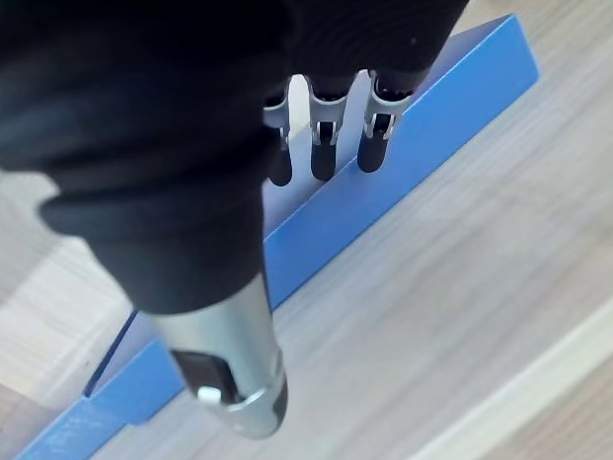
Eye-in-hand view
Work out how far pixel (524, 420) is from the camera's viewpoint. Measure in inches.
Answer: 2.6 inches
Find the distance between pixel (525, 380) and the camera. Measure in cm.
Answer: 6.7 centimetres
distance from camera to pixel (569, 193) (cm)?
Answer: 9.5 centimetres
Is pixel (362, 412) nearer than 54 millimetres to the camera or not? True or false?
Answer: False
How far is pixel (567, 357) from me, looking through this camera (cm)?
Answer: 6.7 centimetres
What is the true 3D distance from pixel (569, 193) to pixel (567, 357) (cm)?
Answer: 5.4 centimetres
